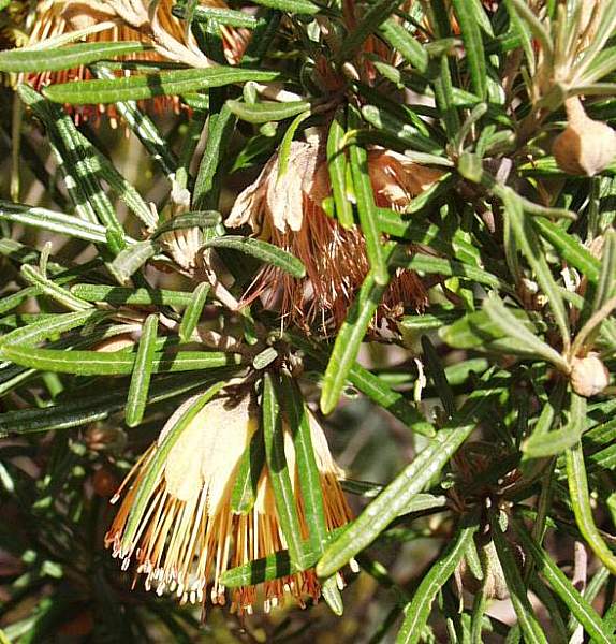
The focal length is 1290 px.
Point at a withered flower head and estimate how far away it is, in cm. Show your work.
Pixel: (202, 512)
Endpoints: (107, 544), (335, 463)
Size in the image = sqrt((335 - 107)^2 + (544 - 463)^2) = 242 px
Real size: about 3.4 cm
Depth = focal length * real size / size in the image = 1290 * 3.4 / 242 = 18.1 cm
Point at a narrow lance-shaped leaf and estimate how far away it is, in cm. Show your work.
Pixel: (154, 84)
Endpoints: (46, 94), (278, 73)
Size in the image = sqrt((278 - 46)^2 + (94 - 73)^2) = 233 px
Real size: about 2.9 cm
Depth = focal length * real size / size in the image = 1290 * 2.9 / 233 = 16.1 cm
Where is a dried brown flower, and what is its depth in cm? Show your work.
Pixel: (324, 236)
Endpoints: (316, 137), (333, 326)
Size in the image = sqrt((333 - 316)^2 + (326 - 137)^2) = 190 px
Real size: about 2.6 cm
Depth = focal length * real size / size in the image = 1290 * 2.6 / 190 = 17.7 cm
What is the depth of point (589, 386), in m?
0.155
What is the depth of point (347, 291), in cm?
18.2
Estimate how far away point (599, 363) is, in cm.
15.7
